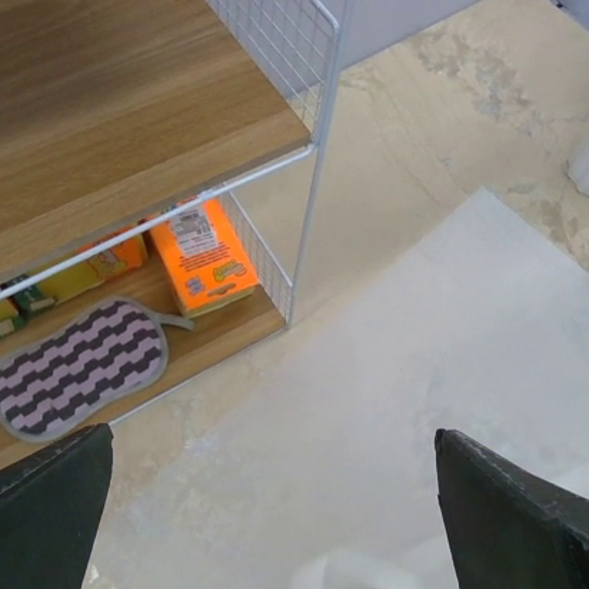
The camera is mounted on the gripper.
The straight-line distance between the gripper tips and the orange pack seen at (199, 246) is 38.8 cm.
